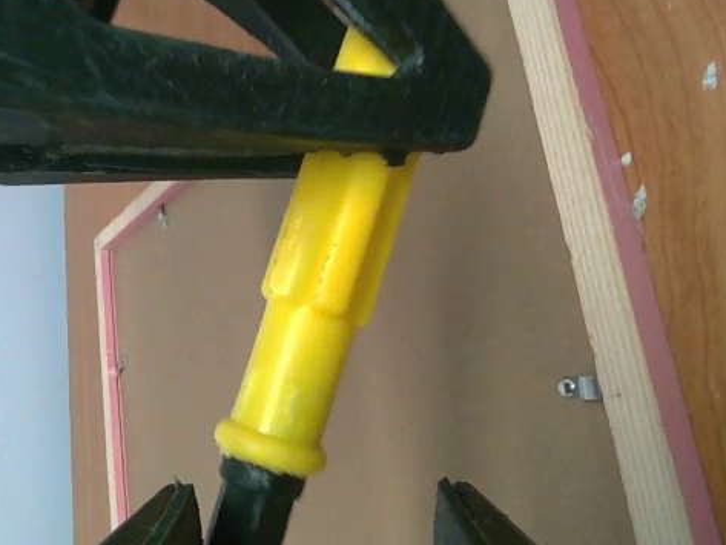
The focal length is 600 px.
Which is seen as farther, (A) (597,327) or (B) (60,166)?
(A) (597,327)

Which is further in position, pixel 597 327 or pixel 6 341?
pixel 6 341

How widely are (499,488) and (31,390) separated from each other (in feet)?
1.830

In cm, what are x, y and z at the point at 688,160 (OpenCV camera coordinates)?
(9.9, -3.4, 19.4)

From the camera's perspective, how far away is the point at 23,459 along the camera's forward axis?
0.588m

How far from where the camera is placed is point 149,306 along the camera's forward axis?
46.6 cm

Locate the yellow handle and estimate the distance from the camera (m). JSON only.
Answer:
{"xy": [315, 317], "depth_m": 0.094}

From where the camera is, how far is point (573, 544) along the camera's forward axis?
210 mm

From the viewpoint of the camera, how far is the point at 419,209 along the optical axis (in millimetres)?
272

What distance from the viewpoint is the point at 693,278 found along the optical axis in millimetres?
191

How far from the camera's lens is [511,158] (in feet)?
0.785

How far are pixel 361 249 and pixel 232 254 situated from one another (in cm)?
29.3

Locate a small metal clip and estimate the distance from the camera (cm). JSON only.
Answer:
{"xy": [576, 389], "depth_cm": 21.3}

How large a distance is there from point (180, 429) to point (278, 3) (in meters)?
0.369

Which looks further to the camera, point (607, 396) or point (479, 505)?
point (607, 396)

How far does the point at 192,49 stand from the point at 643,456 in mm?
175

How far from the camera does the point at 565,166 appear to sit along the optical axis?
0.685 ft

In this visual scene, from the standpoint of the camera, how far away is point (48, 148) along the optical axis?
94mm

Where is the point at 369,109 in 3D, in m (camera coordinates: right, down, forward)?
(0.001, -0.023, 0.086)
